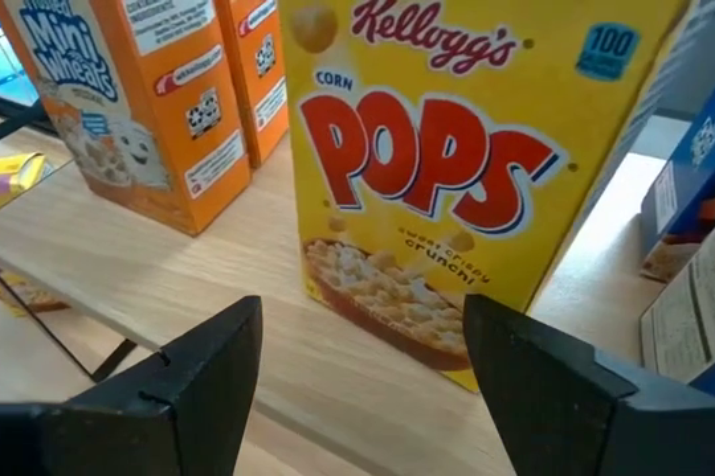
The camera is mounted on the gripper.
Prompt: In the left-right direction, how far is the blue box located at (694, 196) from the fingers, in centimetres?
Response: right 10.9

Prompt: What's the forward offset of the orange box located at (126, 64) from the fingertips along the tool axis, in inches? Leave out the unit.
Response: 2.0

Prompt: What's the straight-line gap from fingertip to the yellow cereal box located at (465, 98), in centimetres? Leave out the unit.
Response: 5.5

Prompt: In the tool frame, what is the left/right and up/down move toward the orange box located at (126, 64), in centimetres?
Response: left 7.5, then up 6.0

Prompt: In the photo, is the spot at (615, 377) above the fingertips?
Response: no

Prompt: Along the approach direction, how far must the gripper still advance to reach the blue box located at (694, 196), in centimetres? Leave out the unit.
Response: 3.9

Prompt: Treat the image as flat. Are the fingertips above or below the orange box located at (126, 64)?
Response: below

